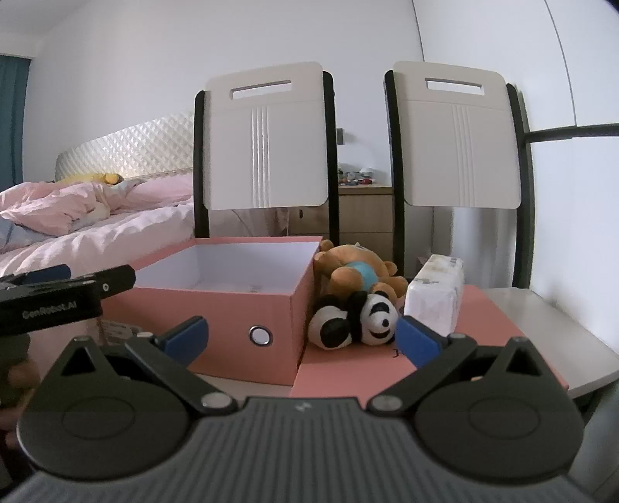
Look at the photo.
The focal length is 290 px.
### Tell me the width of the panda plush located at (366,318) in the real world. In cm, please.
5.6

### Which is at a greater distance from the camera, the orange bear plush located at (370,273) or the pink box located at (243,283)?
pink box

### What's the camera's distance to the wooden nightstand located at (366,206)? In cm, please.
102.0

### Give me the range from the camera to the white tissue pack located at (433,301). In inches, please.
10.7

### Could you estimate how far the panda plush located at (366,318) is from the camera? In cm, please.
31.1

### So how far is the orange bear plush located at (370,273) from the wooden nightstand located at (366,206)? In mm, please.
652

